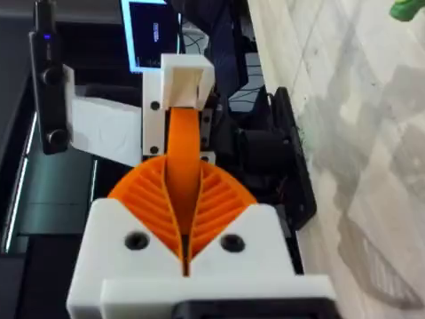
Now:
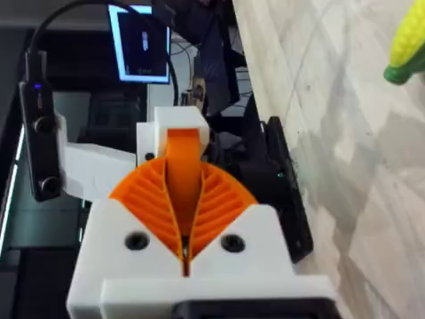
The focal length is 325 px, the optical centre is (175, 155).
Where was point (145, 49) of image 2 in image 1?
[155, 40]
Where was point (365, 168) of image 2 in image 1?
[370, 121]
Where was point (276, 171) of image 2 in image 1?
[282, 139]
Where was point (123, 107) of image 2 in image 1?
hidden
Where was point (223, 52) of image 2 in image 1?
[233, 35]
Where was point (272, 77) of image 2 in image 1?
[281, 50]
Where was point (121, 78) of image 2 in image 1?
[132, 70]
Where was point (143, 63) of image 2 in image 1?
[153, 55]
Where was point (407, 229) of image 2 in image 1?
[410, 174]
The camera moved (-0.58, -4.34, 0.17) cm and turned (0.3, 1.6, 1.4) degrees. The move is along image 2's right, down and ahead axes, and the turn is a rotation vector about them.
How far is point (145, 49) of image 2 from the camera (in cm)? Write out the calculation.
In image 1: (155, 40)
Lens distortion: small
With the camera's turn undone = (155, 40) rotated by (-0.3, -1.6, -1.4) degrees = (143, 42)
Parallax in y = 42 - 49 = -7 px, too small to triangulate
Depth by eye ≈ 193.7 cm
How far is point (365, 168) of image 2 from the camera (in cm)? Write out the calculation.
In image 1: (370, 121)
Lens distortion: small
With the camera's turn undone = (370, 121) rotated by (-0.3, -1.6, -1.4) degrees = (357, 119)
Parallax in y = 119 - 168 = -49 px
Pixels from centre = 119 - 155 = -36 px
Depth = (focal length * move down - pixels from centre * move ahead) / parallax = (325 * (-4.34) - (-36) * 0.17) / (-49) = (-1410.5 - (-6.12)) / (-49) = -1404.38 / (-49) = 28.7 cm
